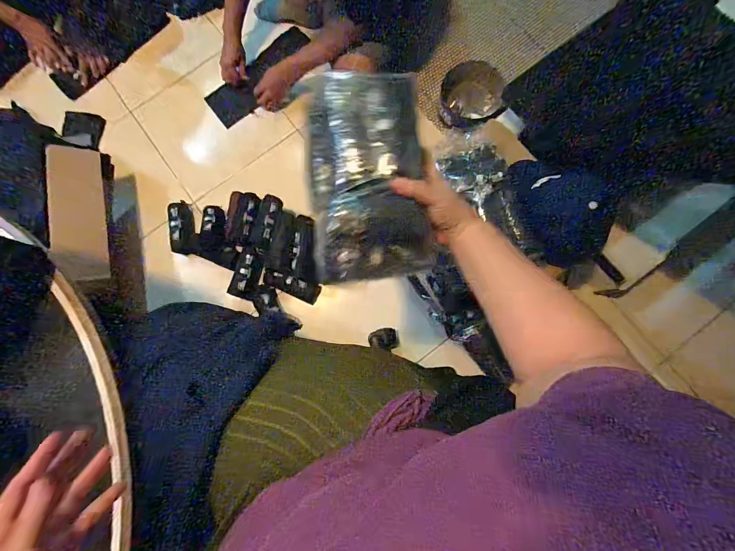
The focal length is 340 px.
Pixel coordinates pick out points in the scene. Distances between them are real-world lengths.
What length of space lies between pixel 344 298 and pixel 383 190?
1.857 feet

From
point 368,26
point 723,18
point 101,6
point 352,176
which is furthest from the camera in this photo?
point 101,6

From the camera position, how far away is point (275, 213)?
0.937 meters

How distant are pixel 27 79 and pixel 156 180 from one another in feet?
1.859

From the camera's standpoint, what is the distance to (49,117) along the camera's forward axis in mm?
1154

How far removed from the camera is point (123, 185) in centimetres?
101.5

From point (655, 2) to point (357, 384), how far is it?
31.89 inches

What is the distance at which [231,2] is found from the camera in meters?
0.978

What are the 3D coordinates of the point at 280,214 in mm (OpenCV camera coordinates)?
(-242, -169, 938)

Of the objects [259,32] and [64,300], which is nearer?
[64,300]

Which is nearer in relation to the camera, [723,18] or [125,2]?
[723,18]

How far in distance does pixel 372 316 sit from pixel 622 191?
2.146 feet

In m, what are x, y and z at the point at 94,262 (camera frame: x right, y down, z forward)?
(-0.729, -0.034, 0.902)

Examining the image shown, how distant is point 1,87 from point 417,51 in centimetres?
136.7

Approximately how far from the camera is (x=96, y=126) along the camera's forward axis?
1123mm

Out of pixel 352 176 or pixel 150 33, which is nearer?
pixel 352 176

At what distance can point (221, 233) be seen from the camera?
0.953 metres

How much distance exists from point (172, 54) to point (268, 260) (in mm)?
823

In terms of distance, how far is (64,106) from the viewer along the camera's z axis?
3.823 feet

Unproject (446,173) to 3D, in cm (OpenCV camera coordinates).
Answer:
(17.0, -21.9, 71.8)

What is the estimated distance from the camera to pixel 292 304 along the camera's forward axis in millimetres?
957

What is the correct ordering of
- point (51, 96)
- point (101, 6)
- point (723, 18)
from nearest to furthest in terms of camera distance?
point (723, 18) < point (101, 6) < point (51, 96)

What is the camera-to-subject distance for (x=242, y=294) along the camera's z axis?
95.5cm
